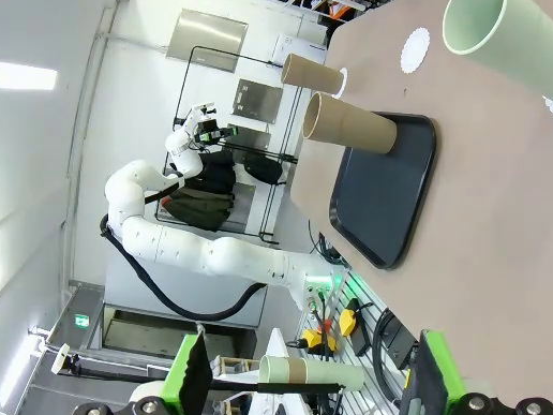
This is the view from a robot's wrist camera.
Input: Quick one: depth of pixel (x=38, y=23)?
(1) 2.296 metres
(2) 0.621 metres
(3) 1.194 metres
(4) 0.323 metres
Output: (1) 2.296 metres
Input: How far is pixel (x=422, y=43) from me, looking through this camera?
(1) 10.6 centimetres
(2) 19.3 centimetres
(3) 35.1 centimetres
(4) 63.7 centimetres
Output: (4) 63.7 centimetres
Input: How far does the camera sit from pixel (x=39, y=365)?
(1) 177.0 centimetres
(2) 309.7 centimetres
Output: (2) 309.7 centimetres
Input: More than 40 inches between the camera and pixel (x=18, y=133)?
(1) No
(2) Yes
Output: (2) Yes
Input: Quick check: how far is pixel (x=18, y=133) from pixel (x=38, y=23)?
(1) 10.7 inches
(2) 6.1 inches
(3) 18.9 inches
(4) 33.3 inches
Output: (4) 33.3 inches
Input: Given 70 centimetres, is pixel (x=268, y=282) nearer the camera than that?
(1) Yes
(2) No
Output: (2) No
